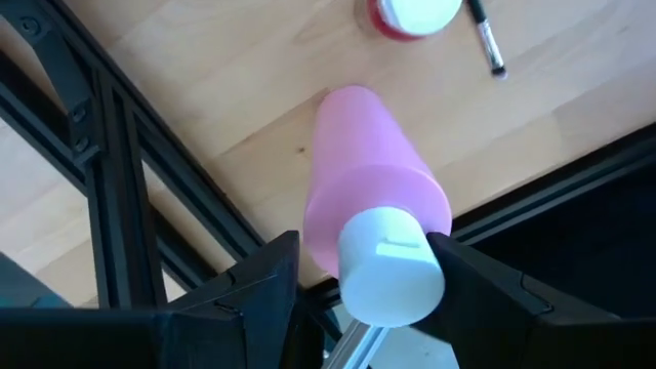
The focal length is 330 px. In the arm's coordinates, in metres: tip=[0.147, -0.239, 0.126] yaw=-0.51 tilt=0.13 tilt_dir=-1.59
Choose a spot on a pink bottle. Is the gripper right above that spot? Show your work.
Pink bottle: pixel (376, 206)
Going straight down, the gripper lands at: (361, 245)
Gap right in the picture: about 0.003 m
Gap up in the picture: about 0.017 m
Picture right, in the arm's axes = (cos(yaw), sin(yaw)) = (cos(-0.51), sin(-0.51)) = (0.873, -0.488)
Picture up, in the arm's axes = (-sin(yaw), cos(yaw)) = (0.488, 0.873)
Move = gap right * picture right + gap up * picture up = 0.003 * (0.873, -0.488) + 0.017 * (0.488, 0.873) = (0.011, 0.013) m
New position = tip + move = (0.147, -0.239) + (0.011, 0.013) = (0.158, -0.226) m
Distance to move = sqrt(0.011^2 + 0.013^2) = 0.017 m
Lined up (within 0.02 m)? 0.017 < 0.02, so yes
